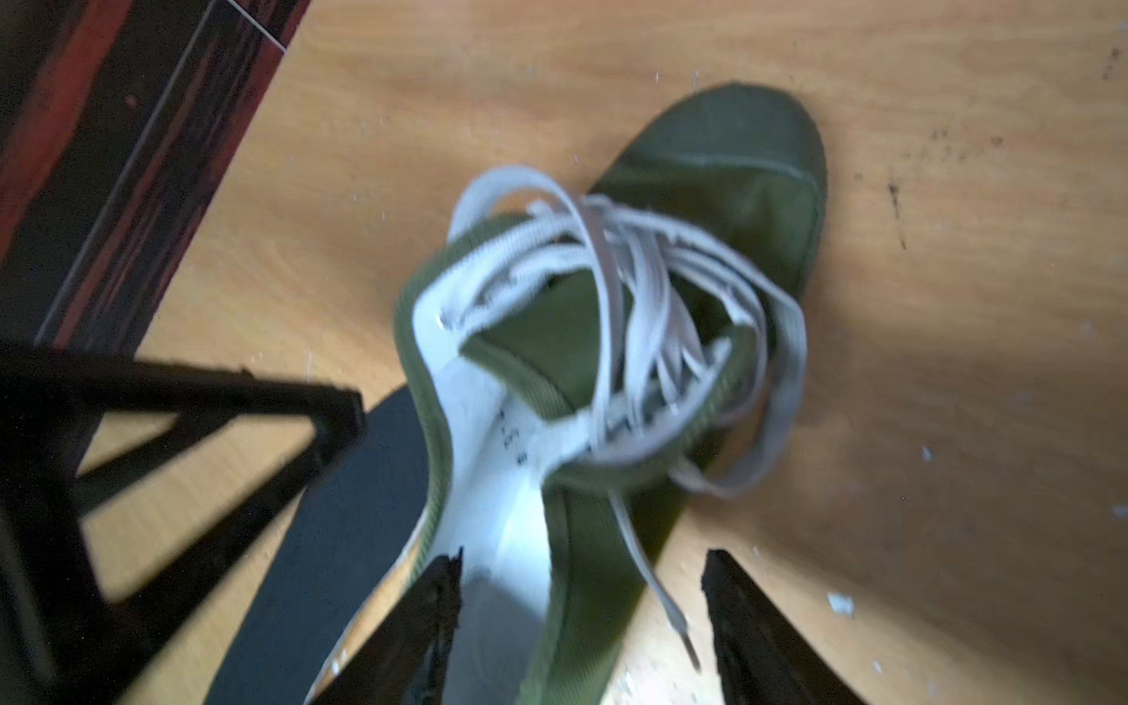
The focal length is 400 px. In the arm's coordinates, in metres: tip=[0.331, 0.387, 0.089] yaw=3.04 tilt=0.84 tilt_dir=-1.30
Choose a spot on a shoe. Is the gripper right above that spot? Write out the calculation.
Shoe: at (727, 171)
Going straight down, the gripper lands at: (640, 536)
Gap right in the picture ~ 0.049 m
Gap up in the picture ~ 0.134 m
Picture right, in the arm's axes = (cos(yaw), sin(yaw)) = (cos(3.04), sin(3.04)) = (-0.995, 0.101)
Picture up, in the arm's axes = (-sin(yaw), cos(yaw)) = (-0.101, -0.995)
Move = gap right * picture right + gap up * picture up = 0.049 * (-0.995, 0.101) + 0.134 * (-0.101, -0.995) = (-0.062, -0.128) m
Target = tip + move = (0.331, 0.387) + (-0.062, -0.128) = (0.269, 0.259) m
Distance to move = sqrt((-0.062)**2 + (-0.128)**2) = 0.142 m
Lined up (within 0.02 m)? 0.142 >= 0.02, so no
